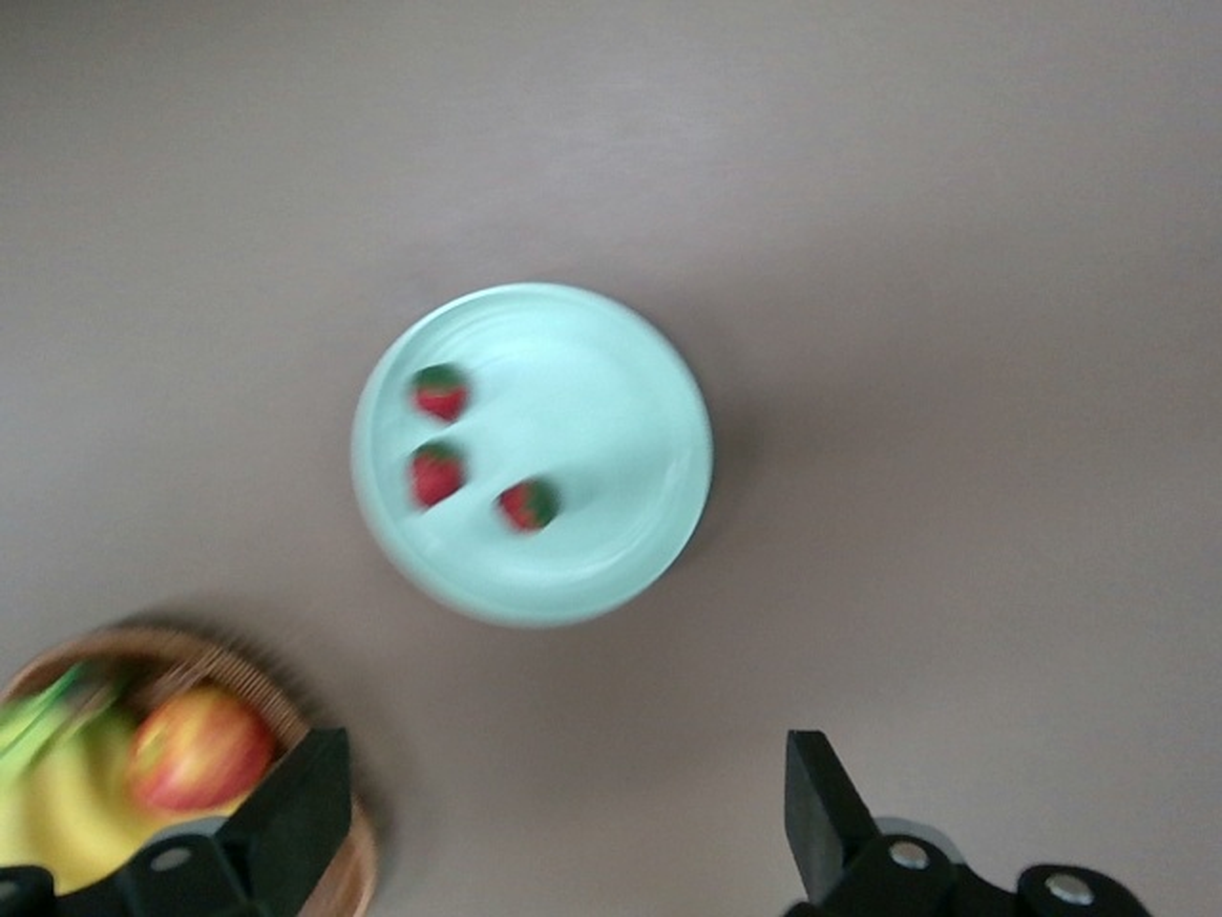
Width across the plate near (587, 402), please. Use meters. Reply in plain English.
To fit around the plate near (587, 402), the fingers should spread 0.200 m.

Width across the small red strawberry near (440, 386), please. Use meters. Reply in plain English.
To fit around the small red strawberry near (440, 386), the fingers should spread 0.029 m.

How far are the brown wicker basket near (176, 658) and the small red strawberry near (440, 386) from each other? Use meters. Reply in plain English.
The Euclidean distance from the brown wicker basket near (176, 658) to the small red strawberry near (440, 386) measures 0.247 m.

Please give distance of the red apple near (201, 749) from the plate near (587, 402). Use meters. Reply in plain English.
The distance separating the red apple near (201, 749) and the plate near (587, 402) is roughly 0.306 m.

